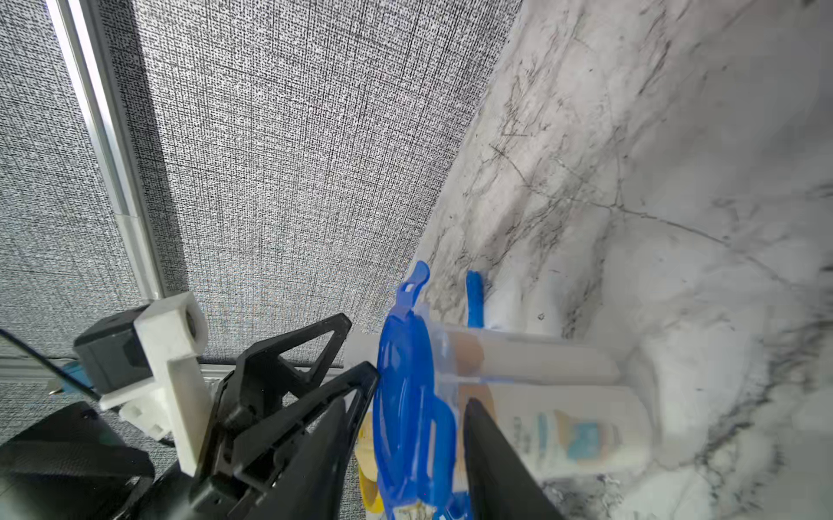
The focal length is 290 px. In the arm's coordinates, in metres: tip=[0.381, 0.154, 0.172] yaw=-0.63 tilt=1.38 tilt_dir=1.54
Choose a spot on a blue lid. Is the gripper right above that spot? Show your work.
Blue lid: at (409, 407)
Where the gripper would land: (725, 419)
Offset right in the picture ≈ -0.019 m
Offset up in the picture ≈ 0.004 m
Picture right, in the arm's axes = (cos(yaw), sin(yaw)) = (cos(-0.63), sin(-0.63)) = (0.808, -0.589)
Picture up, in the arm's axes = (-sin(yaw), cos(yaw)) = (0.589, 0.808)
Move = offset right · picture right + offset up · picture up = -0.019 · (0.808, -0.589) + 0.004 · (0.589, 0.808) = (-0.013, 0.014) m
Goal = tip + move = (0.381, 0.154) + (-0.013, 0.014) = (0.368, 0.168) m
Distance to move = √((-0.013)² + 0.014²) = 0.019 m
Lined up (within 0.02 m)? 0.019 < 0.02, so yes
